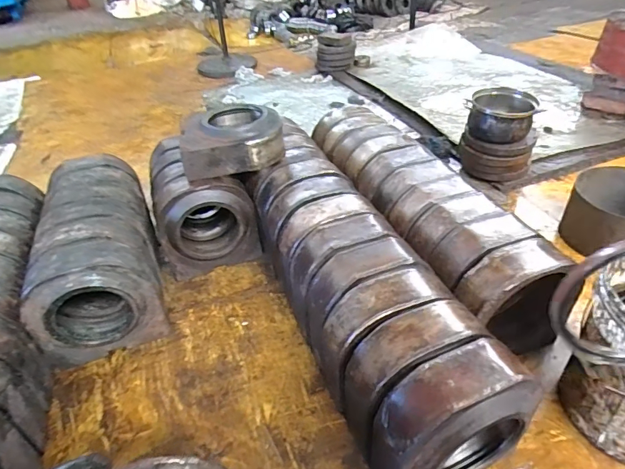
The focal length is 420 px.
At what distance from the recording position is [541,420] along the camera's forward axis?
3.001 feet

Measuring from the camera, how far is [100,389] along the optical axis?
1.04 metres

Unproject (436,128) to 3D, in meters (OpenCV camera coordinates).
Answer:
(0.605, -0.516, 2.057)

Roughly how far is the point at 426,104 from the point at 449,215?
151.4cm

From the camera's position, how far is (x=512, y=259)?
0.89m

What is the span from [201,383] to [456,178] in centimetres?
84.9

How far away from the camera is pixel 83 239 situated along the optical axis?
1.04 m

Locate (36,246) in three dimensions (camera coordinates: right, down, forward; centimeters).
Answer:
(-70.1, 3.0, 107.4)

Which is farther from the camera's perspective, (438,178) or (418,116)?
(418,116)

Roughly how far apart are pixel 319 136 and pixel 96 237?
32.66 inches

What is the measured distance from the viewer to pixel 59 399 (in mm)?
1007

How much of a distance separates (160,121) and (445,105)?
1668 millimetres

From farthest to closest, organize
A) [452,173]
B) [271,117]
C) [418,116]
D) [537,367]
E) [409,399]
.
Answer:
[418,116], [271,117], [452,173], [537,367], [409,399]

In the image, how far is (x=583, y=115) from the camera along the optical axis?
207.7 centimetres

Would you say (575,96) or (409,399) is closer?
(409,399)

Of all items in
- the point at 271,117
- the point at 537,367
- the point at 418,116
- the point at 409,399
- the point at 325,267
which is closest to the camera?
the point at 409,399

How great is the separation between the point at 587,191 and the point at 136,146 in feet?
6.88

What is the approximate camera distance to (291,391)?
100.3 centimetres

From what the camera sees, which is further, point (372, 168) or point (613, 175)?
point (613, 175)

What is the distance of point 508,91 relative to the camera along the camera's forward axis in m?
1.58

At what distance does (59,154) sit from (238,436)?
6.604 feet

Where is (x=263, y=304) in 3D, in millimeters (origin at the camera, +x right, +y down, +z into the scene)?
(-141, 204, 1228)

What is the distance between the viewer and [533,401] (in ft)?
2.37
